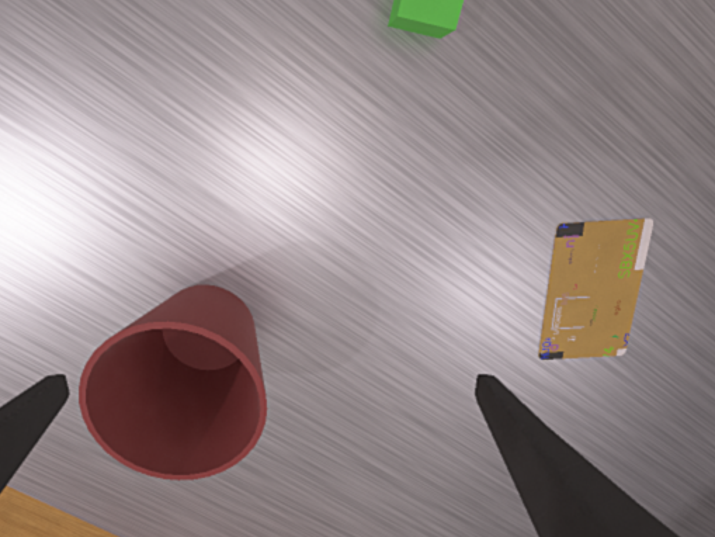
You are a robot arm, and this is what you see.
From the card near 593,287, how far is the cup near 179,387 (centimetres)? Format: JSON
Answer: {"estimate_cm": 24.7}
From the spot at 200,360, how far is the spot at 167,75 (centimetres)? Format: JSON
Answer: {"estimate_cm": 15.6}
From the spot at 460,364, how far is the spot at 336,287 (centimetres)? Format: JSON
Answer: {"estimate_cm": 9.4}
